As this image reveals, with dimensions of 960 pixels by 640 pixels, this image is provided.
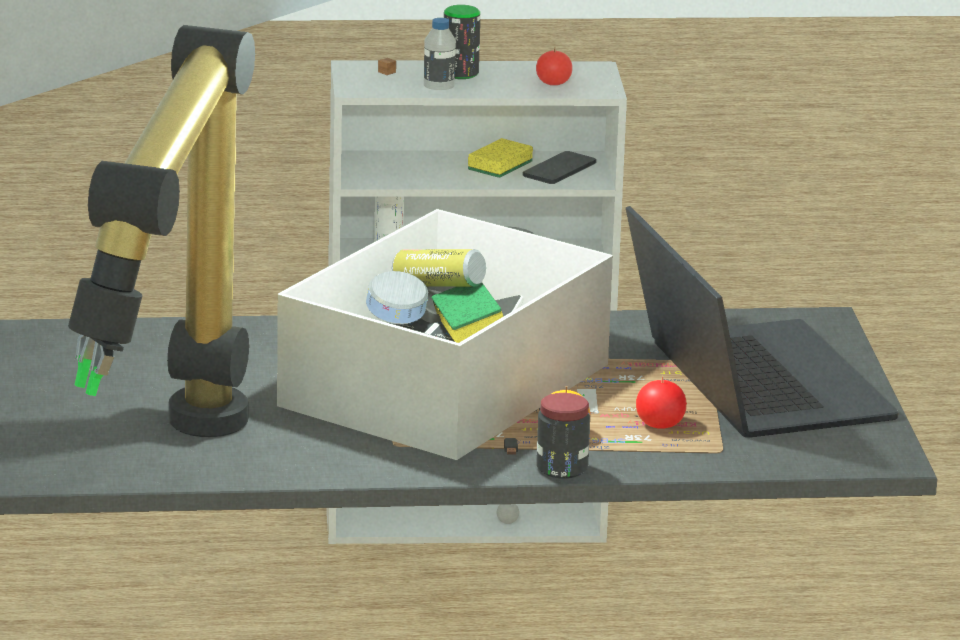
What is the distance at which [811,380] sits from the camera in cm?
535.1

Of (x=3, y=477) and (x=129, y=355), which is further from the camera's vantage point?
(x=129, y=355)

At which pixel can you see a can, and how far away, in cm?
(442, 266), 529.1 cm

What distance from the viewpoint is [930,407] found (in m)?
7.610

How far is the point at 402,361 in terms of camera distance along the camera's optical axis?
509.4 cm

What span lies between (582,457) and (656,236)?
0.401 meters

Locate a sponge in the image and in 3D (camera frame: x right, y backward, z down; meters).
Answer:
[466, 310], at (-0.019, -5.251, -0.013)

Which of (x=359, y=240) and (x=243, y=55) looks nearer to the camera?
(x=243, y=55)

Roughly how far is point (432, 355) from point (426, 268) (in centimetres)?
27.4

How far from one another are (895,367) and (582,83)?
1.366 metres

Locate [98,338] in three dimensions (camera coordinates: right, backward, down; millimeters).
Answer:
(-470, -4621, 23)

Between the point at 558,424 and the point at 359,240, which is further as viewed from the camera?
the point at 359,240

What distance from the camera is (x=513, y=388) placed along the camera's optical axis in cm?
518.6

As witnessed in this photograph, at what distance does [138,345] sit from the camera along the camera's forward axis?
5.430 m

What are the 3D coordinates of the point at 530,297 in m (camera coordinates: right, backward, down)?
(0.073, -5.440, -0.033)

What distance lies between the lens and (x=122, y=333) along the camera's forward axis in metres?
4.633

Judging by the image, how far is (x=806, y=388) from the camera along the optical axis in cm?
532.5

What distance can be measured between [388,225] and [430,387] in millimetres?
1788

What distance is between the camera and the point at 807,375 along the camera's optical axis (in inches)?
211.31
